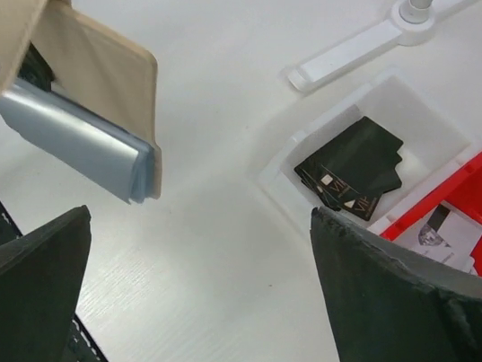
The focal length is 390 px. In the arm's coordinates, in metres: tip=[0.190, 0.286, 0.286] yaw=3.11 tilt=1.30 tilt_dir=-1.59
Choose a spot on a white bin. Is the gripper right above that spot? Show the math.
White bin: at (439, 146)
Where the gripper would land: (221, 292)
Error right in the image ≈ 0.232 m
Error up in the image ≈ 0.137 m
Image right, in the arm's axes = (cos(yaw), sin(yaw)) = (cos(3.11), sin(3.11)) = (-1.000, 0.032)
Image up, in the arm's axes = (-sin(yaw), cos(yaw)) = (-0.032, -1.000)
Move = error right × image right + error up × image up = 0.232 × (-1.000, 0.032) + 0.137 × (-0.032, -1.000) = (-0.236, -0.130) m
Target = tip + move = (0.190, 0.286) + (-0.236, -0.130) = (-0.046, 0.156) m
Distance to move = √((-0.236)² + (-0.130)²) = 0.269 m
Lined up (within 0.02 m)? 0.269 ≥ 0.02, so no
